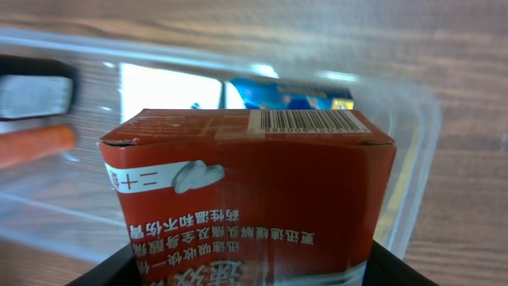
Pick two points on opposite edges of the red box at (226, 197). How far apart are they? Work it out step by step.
True size ≈ 6.1 cm
Edge pixels: (119, 197), (381, 198)
Apparent size = √((381 - 119)² + (198 - 197)²) = 262 px
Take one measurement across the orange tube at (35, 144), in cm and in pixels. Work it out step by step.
True size ≈ 2.6 cm
Edge pixels: (32, 129), (39, 158)
Apparent size = √((39 - 32)² + (158 - 129)²) = 30 px
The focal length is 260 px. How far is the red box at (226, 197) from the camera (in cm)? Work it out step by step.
Depth = focal length × true size / apparent size = 260 × 6.1 / 262 = 6.1 cm
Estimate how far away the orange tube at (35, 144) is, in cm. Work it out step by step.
Depth = focal length × true size / apparent size = 260 × 2.6 / 30 = 22.5 cm
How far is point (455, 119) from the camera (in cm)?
19.9
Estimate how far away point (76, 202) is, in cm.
28.4
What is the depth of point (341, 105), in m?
0.204
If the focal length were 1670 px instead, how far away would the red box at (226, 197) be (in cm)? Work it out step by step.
Depth = focal length × true size / apparent size = 1670 × 6.1 / 262 = 38.9 cm
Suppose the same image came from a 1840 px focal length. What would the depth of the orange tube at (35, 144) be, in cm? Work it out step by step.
Depth = focal length × true size / apparent size = 1840 × 2.6 / 30 = 159.5 cm
